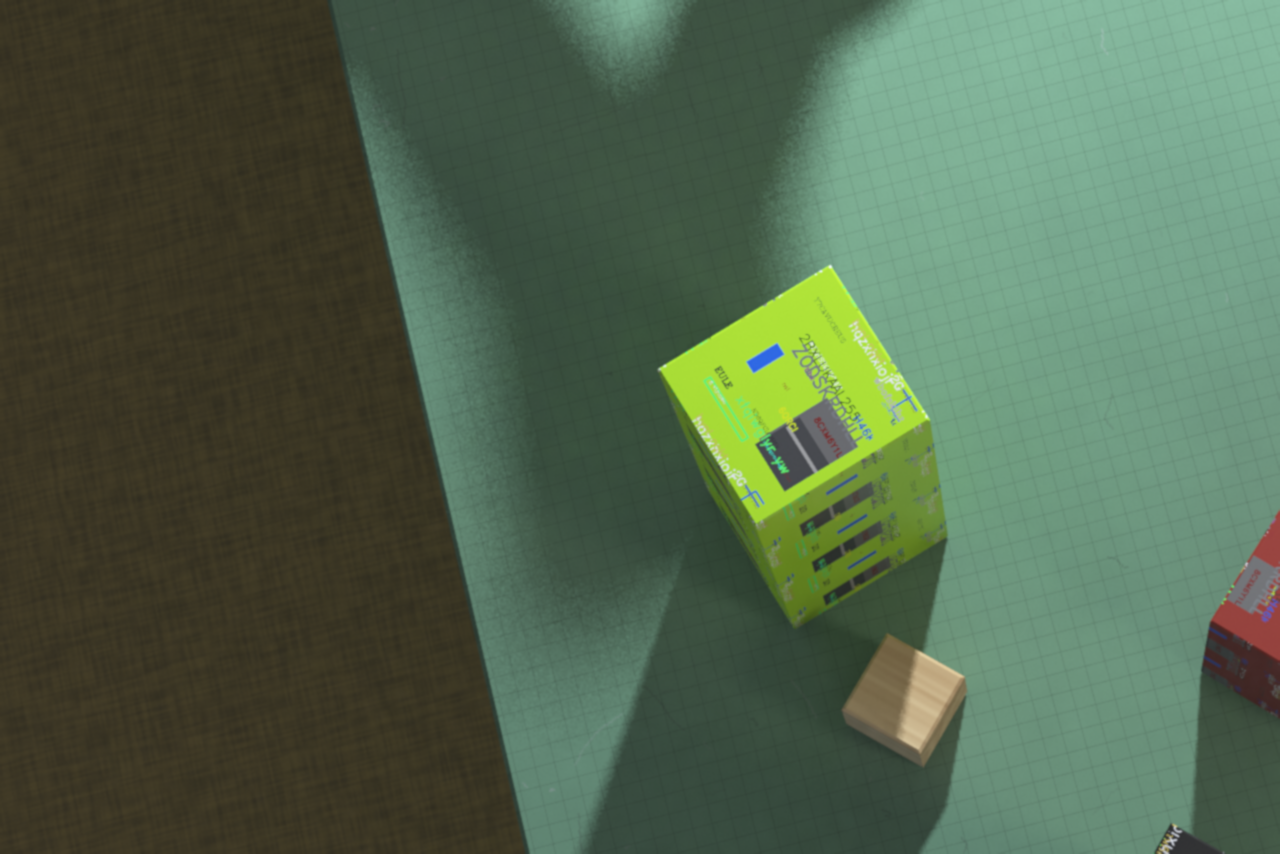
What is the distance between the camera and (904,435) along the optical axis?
1.341 metres

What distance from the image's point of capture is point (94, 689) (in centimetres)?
221.7

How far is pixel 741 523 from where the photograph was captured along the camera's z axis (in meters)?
1.431

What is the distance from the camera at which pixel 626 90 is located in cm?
159.2

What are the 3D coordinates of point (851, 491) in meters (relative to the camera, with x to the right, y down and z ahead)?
(0.077, 0.024, 1.371)

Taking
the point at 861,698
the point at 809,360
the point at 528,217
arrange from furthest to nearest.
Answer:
the point at 528,217
the point at 861,698
the point at 809,360

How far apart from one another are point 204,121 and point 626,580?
0.837m

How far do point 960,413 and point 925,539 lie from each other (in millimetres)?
61

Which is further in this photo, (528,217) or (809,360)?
(528,217)

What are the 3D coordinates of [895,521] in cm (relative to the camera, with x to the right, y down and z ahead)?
(9.9, 3.7, 145.4)

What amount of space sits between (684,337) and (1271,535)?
27.9cm

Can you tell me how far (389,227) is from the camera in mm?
1589

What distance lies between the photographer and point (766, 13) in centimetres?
159.3

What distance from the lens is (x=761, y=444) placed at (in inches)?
52.99

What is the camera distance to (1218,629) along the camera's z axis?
4.615 feet

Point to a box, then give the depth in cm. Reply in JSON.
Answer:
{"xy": [810, 445], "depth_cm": 134.4}

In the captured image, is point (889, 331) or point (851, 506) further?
point (889, 331)

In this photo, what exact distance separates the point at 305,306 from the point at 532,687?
76.3 centimetres
